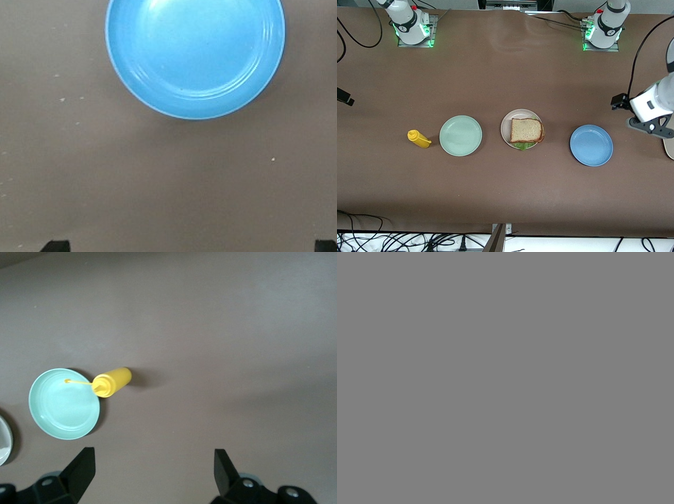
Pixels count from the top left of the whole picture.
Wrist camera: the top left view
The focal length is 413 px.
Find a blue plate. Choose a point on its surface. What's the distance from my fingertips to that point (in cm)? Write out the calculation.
Where the fingertips would meet: pixel (194, 248), depth: about 16.4 cm
Blue plate: pixel (195, 30), depth: about 47.5 cm
Ahead = object depth - fingertip depth = 47.5 - 16.4 = 31.1 cm
Right of the fingertips: about -1.9 cm
Down from the fingertips: about -13.4 cm
Total distance = sqrt(ahead^2 + right^2 + down^2) = sqrt(31.1^2 + (-1.9)^2 + (-13.4)^2) = 33.9 cm
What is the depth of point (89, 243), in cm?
54.8
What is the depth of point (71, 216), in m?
0.536
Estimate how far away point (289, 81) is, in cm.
50.5
